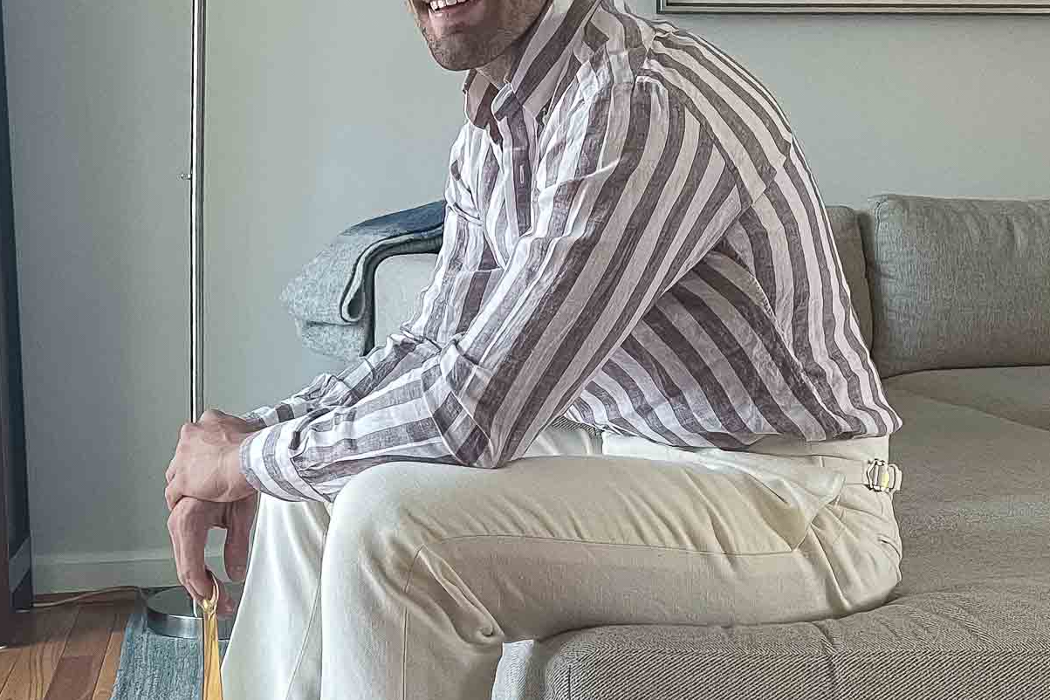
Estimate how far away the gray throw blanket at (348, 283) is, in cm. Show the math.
Edges: (443, 201), (332, 362)
True size ≈ 35.3 cm
Apparent size = √((443 - 332)² + (362 - 201)²) = 196 px
Focal length ≈ 1650 px
Depth = focal length × true size / apparent size = 1650 × 35.3 / 196 = 297.2 cm
